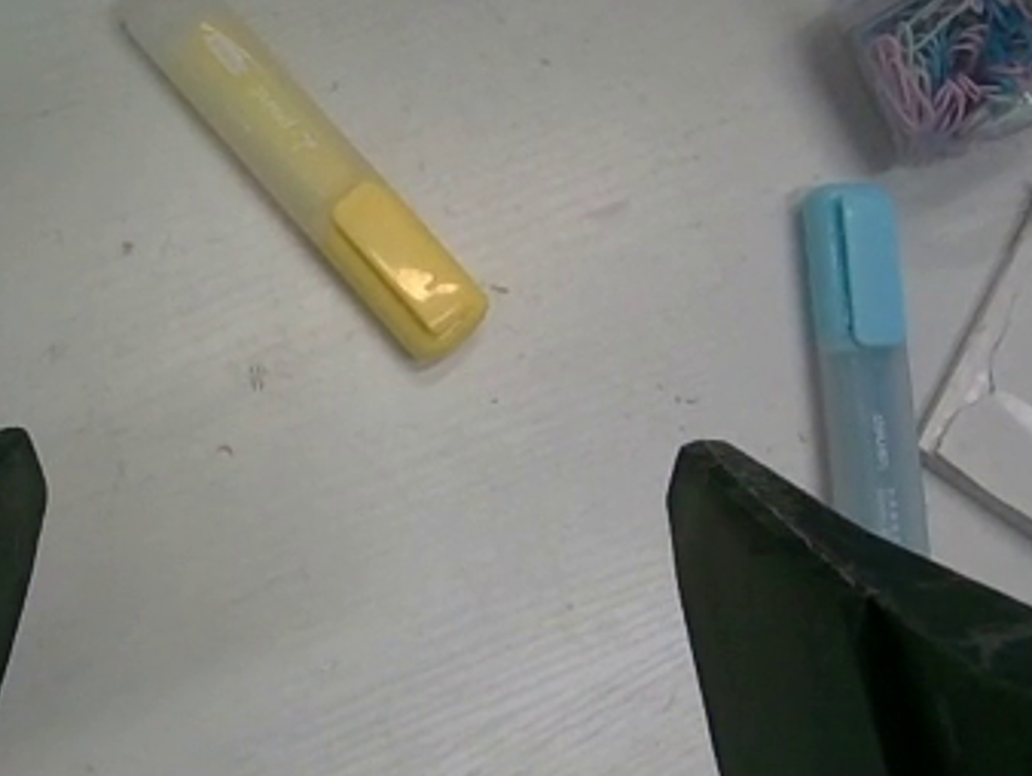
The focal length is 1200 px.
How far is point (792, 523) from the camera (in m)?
0.11
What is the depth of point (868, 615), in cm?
8.9
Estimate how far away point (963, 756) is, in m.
0.07
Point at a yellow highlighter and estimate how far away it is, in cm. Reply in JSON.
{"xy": [203, 44], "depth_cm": 29.5}
